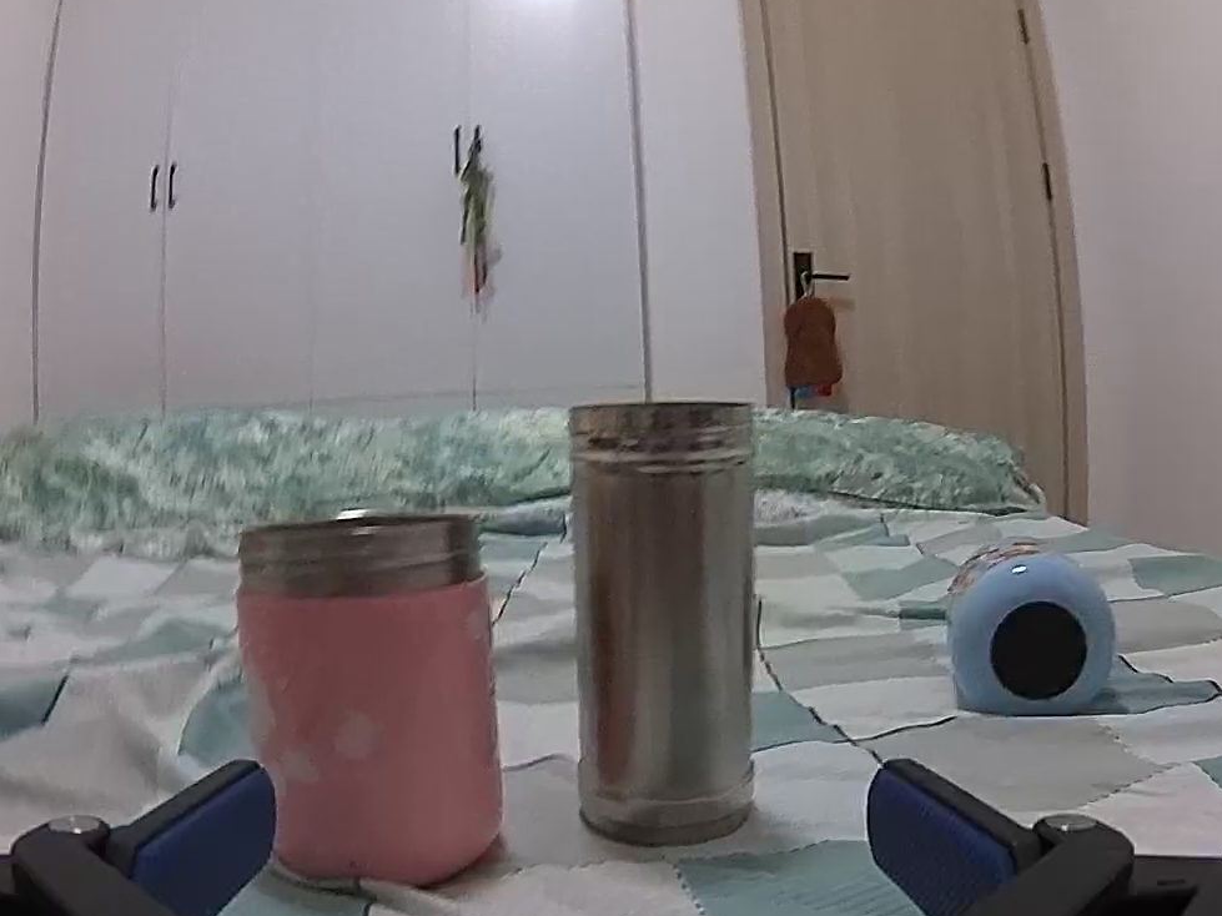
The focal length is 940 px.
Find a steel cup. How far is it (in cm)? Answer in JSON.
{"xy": [663, 624], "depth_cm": 29.7}
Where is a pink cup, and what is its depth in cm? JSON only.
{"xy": [373, 693], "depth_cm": 25.9}
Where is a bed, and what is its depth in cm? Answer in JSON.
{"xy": [1203, 693], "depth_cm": 37.7}
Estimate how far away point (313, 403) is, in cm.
234.6
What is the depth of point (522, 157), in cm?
227.8
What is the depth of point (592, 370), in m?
2.327
